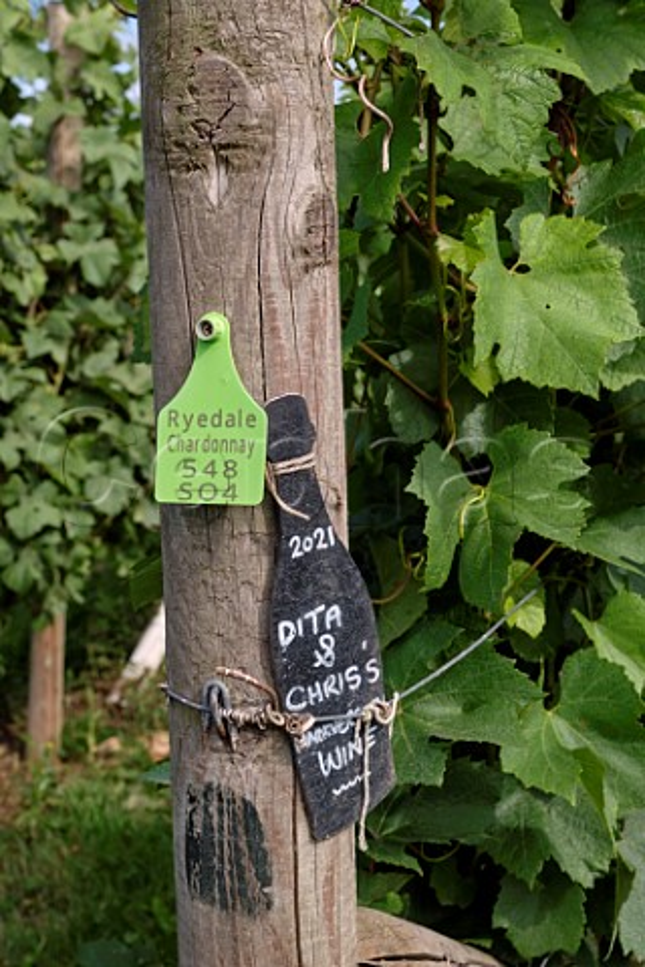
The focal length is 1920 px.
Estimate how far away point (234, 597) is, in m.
0.986
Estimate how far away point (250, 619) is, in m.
0.988
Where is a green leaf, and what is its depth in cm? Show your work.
Location: (519, 508)
Opposite edges: (468, 599), (555, 440)
Apparent size = √((555 - 468)² + (599 - 440)²) = 181 px
Physical size ≈ 11.2 cm
Distance = focal length × physical size / apparent size = 1920 × 11.2 / 181 = 118.8 cm
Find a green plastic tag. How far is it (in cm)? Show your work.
Location: (212, 430)
Opposite edges: (208, 502), (216, 313)
Apparent size = √((216 - 208)² + (502 - 313)²) = 189 px
Physical size ≈ 9.5 cm
Distance = focal length × physical size / apparent size = 1920 × 9.5 / 189 = 96.5 cm
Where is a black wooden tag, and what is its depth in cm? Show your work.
Location: (323, 641)
Opposite edges: (287, 395), (351, 822)
Apparent size = √((351 - 287)² + (822 - 395)²) = 432 px
Physical size ≈ 22.6 cm
Distance = focal length × physical size / apparent size = 1920 × 22.6 / 432 = 100.4 cm
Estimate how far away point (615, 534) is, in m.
1.272
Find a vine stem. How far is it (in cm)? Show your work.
Location: (400, 375)
Opposite edges: (357, 343), (440, 407)
Apparent size = √((440 - 357)² + (407 - 343)²) = 105 px
Physical size ≈ 6.8 cm
Distance = focal length × physical size / apparent size = 1920 × 6.8 / 105 = 124.3 cm
